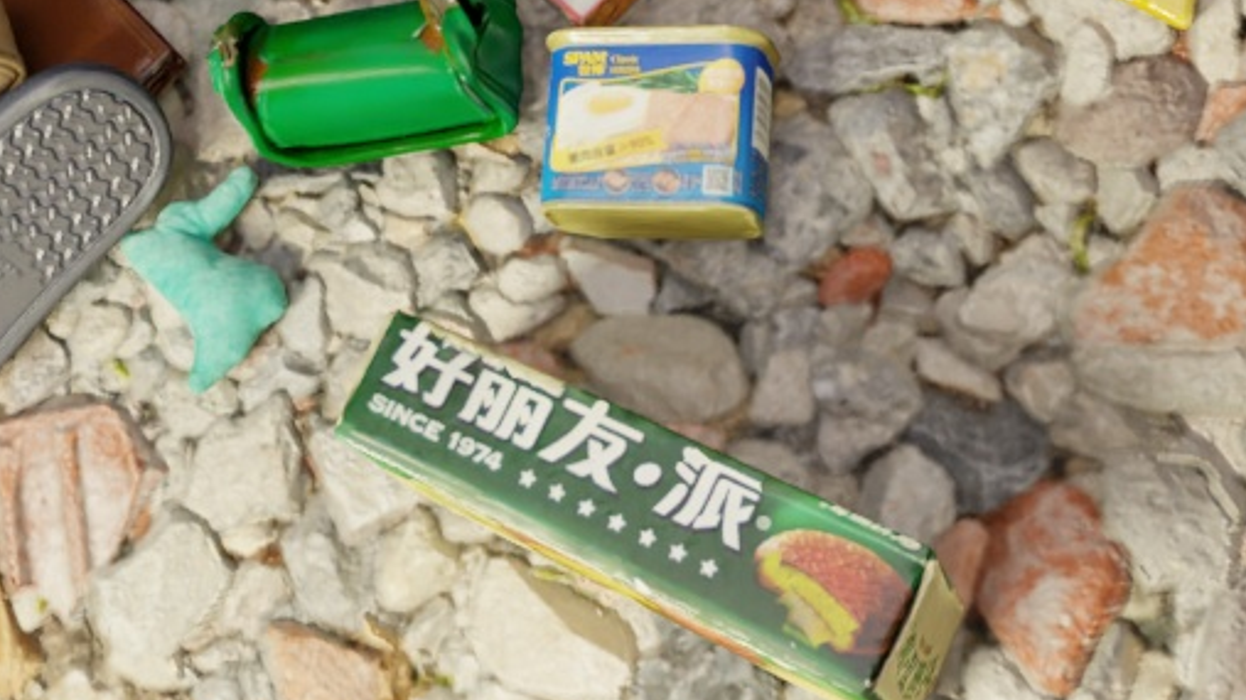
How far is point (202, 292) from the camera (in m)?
1.049
